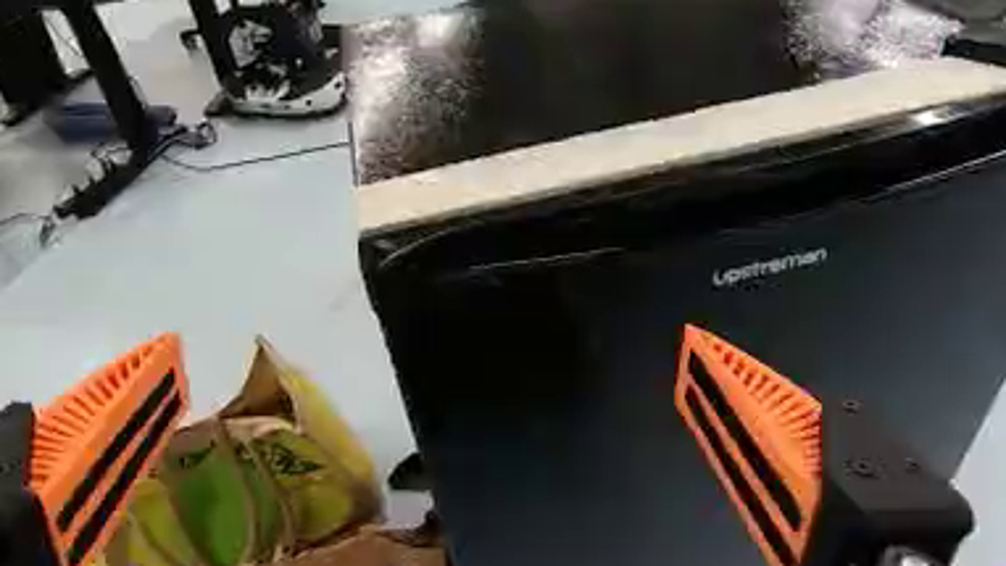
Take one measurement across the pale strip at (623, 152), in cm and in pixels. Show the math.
True size ≈ 40.6 cm
Endpoints: (359, 211), (1005, 68)
Apparent size = √((1005 − 359)² + (211 − 68)²) = 662 px
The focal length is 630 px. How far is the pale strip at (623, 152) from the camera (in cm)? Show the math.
Depth = focal length × true size / apparent size = 630 × 40.6 / 662 = 38.6 cm
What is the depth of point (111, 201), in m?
2.114
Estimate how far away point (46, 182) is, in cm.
232.9
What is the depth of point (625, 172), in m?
0.357
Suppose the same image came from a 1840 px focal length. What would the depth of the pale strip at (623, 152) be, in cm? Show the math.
Depth = focal length × true size / apparent size = 1840 × 40.6 / 662 = 112.8 cm
